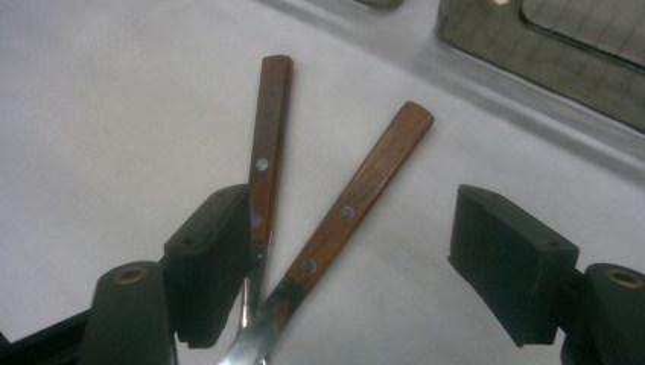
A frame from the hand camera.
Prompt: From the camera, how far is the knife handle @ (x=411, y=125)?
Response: Around 0.151 meters.

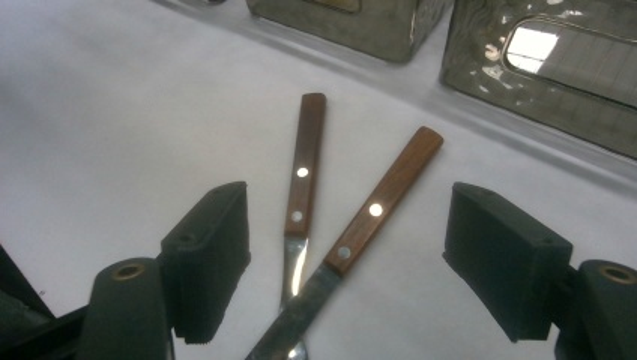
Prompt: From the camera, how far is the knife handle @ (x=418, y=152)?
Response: Around 0.182 meters.

